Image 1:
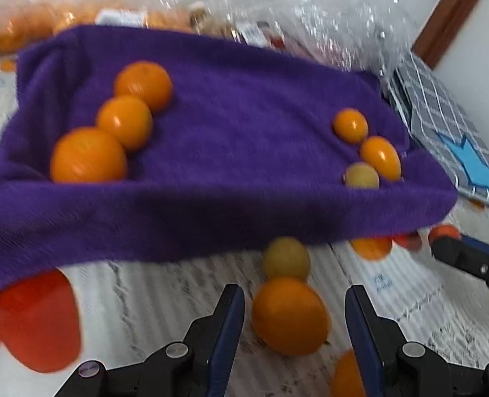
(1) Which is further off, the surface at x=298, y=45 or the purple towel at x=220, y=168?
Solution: The surface at x=298, y=45.
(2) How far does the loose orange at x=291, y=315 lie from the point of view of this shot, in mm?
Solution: 110 mm.
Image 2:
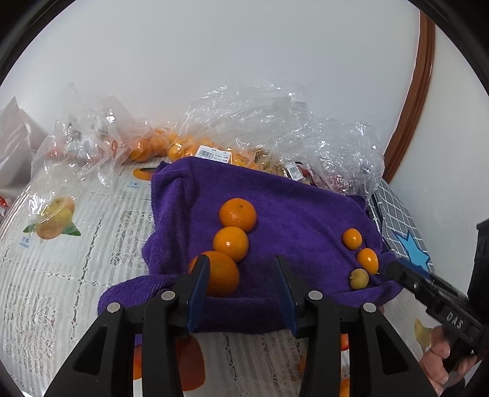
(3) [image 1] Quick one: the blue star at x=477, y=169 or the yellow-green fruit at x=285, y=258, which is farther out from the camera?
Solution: The blue star.
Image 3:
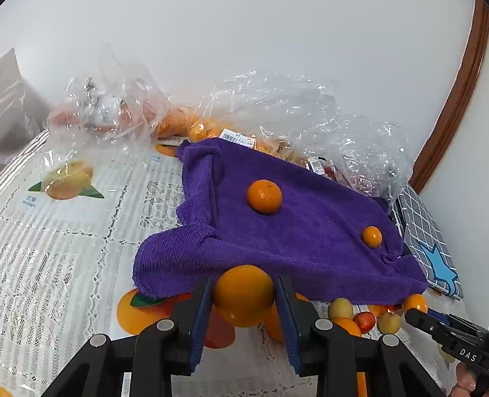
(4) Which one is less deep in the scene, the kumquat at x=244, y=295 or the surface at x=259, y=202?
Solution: The kumquat at x=244, y=295.
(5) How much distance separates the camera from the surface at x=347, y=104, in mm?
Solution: 486 mm.
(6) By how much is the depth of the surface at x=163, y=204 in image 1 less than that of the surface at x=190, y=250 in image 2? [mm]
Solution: 53 mm.
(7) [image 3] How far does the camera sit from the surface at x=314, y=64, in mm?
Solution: 419 mm.
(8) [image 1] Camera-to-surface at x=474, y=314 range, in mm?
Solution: 174 mm.
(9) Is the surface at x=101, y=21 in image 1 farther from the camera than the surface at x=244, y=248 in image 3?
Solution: Yes.
